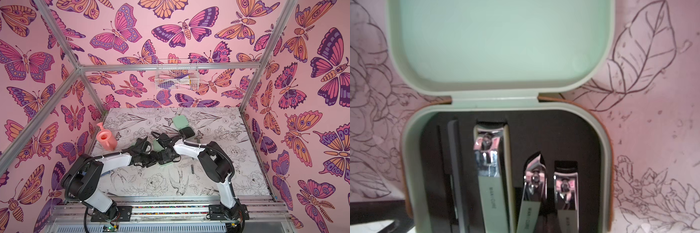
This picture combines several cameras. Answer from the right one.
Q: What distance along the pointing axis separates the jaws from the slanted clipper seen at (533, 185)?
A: 0.6 cm
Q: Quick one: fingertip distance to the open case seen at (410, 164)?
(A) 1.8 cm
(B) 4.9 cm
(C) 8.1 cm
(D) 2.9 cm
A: C
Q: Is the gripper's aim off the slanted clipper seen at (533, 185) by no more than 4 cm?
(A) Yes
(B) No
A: A
